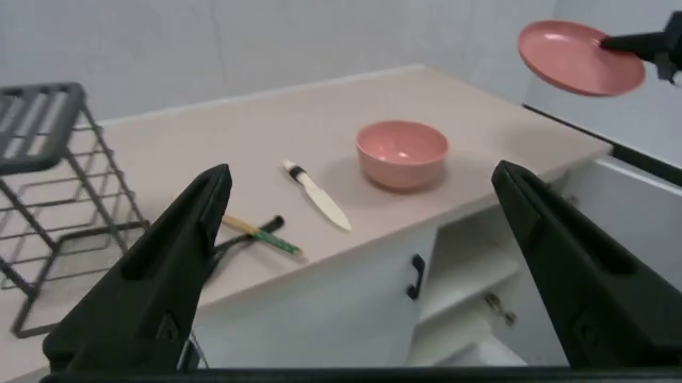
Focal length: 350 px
Question: Is the spot at pixel (288, 278) more in the foreground than the bowl at (401, 152)?
Answer: Yes.

Question: Is the spot at pixel (54, 151) more in the foreground than the spot at pixel (97, 219)?
Answer: Yes.

Question: Is the spot at pixel (94, 59) more in the foreground than the spot at pixel (240, 50)?
Answer: Yes.

Question: What's the spatial distance between the spot at pixel (318, 200) and the bowl at (401, 152)? Reply in plain English.
Answer: That's roughly 189 mm.

Question: Not the pixel distance, the real one: how far is the spot at pixel (97, 219) from the spot at pixel (240, 50)? Reply in plain English.
Answer: 509 mm or so.

Question: the depth at the spot at pixel (318, 200)? Reply in plain English.
Answer: That's 535 mm.

Question: Distance of the spot at pixel (399, 232) from the lens? Reply in plain English.
Answer: 495 mm.

